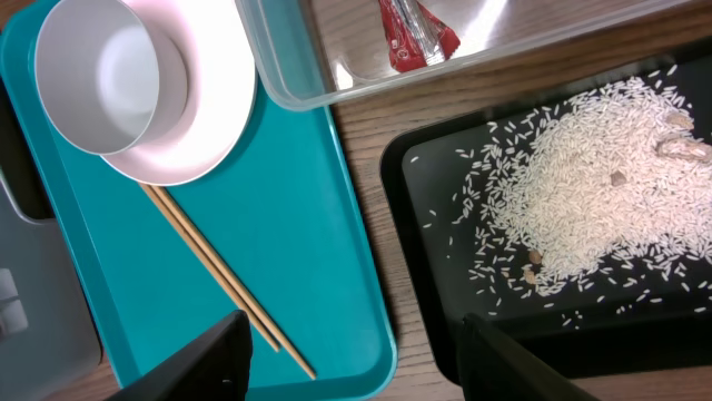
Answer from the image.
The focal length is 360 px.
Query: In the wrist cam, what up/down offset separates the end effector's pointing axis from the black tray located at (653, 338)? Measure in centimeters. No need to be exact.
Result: According to the wrist camera, the black tray located at (653, 338) sits relative to the claw's center line at 12cm down.
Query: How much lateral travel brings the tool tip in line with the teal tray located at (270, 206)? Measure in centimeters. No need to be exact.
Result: The side-to-side move that centers the gripper on the teal tray located at (270, 206) is 7cm left.
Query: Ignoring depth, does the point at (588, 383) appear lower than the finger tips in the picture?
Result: Yep.
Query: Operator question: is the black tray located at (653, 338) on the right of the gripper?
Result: Yep.
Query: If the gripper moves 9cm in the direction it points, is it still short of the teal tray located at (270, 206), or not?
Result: Yep.
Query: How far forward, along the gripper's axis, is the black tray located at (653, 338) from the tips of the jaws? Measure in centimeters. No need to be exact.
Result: Counting only the direction the gripper points, the black tray located at (653, 338) is ahead of the jaw tips by 12cm.
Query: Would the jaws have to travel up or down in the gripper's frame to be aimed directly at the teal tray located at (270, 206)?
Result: For pointing at the teal tray located at (270, 206), the required vertical shift in the gripper's frame is down.
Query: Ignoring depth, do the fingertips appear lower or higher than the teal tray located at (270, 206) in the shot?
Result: In the shot, the fingertips appear lower than the teal tray located at (270, 206).
